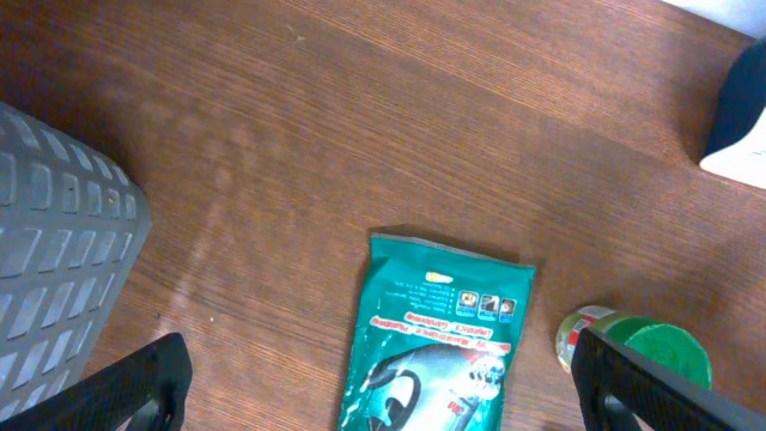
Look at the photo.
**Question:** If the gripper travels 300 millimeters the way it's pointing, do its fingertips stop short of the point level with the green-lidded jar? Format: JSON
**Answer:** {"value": false}

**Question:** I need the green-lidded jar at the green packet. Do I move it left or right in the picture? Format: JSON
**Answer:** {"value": "left"}

